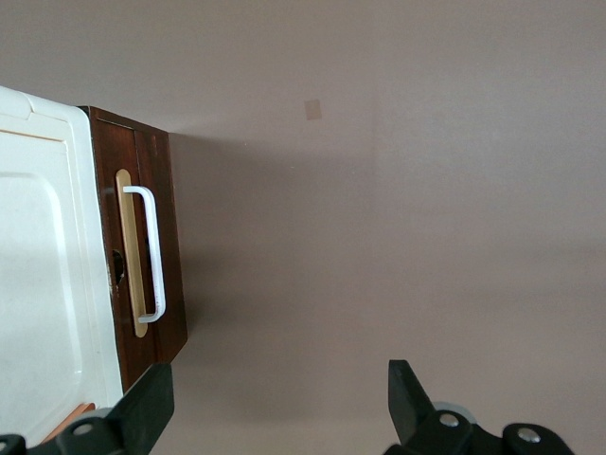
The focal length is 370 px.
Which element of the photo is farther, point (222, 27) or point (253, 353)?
point (253, 353)

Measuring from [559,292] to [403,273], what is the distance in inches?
10.28

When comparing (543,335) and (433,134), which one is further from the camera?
(543,335)

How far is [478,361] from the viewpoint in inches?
24.67

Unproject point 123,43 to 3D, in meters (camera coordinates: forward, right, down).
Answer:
(0.557, -0.278, -0.290)

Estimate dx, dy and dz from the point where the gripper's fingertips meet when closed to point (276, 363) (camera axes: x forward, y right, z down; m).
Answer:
(0.469, -0.039, 0.173)

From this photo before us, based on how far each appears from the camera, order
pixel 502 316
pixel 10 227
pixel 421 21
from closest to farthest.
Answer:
pixel 10 227
pixel 421 21
pixel 502 316

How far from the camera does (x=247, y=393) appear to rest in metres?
0.64

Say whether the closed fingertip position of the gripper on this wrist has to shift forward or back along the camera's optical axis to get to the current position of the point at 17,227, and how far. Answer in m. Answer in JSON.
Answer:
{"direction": "forward", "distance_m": 0.119}

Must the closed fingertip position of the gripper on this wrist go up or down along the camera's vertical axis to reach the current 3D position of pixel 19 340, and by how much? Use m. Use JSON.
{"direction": "down", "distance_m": 0.030}

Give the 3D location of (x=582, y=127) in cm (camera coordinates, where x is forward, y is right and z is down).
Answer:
(56.5, 42.9, -16.3)

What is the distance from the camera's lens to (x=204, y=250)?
60.5cm

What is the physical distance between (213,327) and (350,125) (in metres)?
0.40

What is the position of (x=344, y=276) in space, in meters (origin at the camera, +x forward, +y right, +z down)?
(0.607, 0.063, 0.072)

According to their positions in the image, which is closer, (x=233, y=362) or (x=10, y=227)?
(x=10, y=227)

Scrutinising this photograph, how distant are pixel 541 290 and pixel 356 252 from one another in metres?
0.32

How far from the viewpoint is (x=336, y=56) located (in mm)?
555

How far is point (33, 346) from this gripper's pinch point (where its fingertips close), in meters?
0.25

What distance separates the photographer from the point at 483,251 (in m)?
0.60

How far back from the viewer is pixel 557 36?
546 millimetres

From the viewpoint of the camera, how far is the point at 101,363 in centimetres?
38.1

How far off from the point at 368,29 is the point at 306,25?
0.09 metres

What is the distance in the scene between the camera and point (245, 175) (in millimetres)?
585

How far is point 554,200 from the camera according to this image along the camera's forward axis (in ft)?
1.91

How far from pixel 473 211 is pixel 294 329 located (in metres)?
0.35

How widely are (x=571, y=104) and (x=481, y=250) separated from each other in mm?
259

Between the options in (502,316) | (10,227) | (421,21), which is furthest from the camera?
(502,316)
